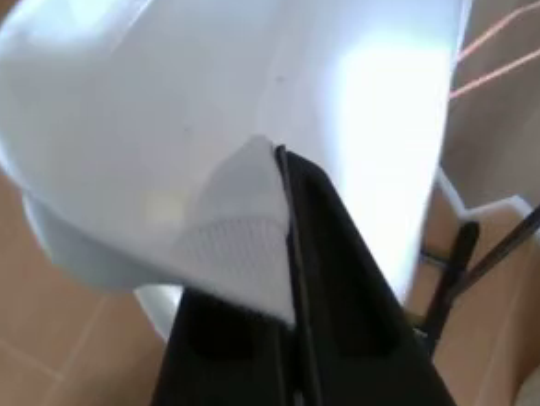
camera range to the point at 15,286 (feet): 5
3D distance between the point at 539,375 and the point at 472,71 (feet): 2
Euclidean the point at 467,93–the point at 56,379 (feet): 3
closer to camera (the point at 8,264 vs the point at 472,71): point at 472,71
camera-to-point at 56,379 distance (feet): 4
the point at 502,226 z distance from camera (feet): 5
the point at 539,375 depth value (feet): 4
